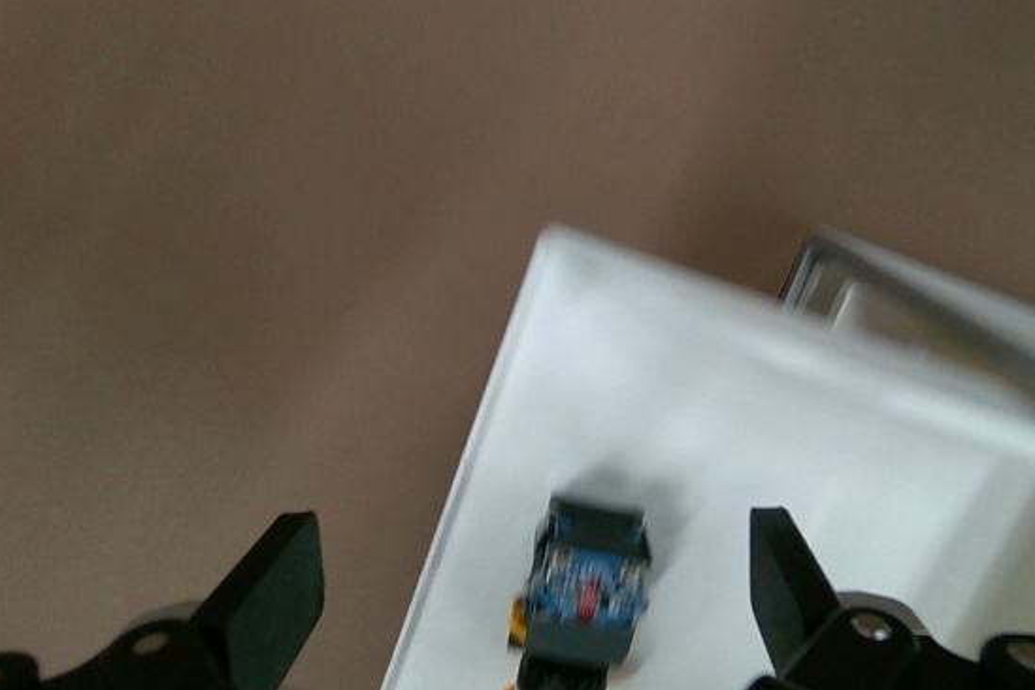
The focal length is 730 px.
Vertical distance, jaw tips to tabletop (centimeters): 29.0
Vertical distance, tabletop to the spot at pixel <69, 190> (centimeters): 0.0
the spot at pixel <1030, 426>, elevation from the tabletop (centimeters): 24.7
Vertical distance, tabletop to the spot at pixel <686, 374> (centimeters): 21.2
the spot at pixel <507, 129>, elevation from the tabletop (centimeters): 0.0
